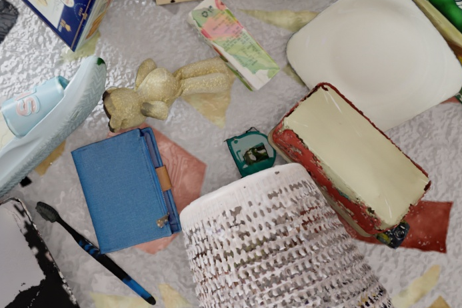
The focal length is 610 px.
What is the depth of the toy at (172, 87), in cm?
72.8
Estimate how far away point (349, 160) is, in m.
0.65
